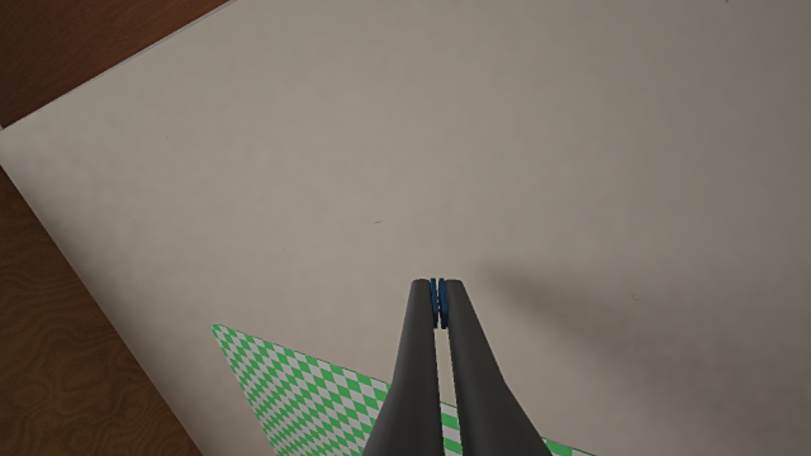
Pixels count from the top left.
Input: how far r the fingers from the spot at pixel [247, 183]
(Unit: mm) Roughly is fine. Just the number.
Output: 102
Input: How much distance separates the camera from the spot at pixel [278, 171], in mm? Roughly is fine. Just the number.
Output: 139
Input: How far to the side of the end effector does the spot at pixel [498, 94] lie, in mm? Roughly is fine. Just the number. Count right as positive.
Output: 14
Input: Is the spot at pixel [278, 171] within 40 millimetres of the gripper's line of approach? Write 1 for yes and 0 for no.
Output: 0
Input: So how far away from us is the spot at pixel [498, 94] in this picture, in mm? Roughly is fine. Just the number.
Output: 86
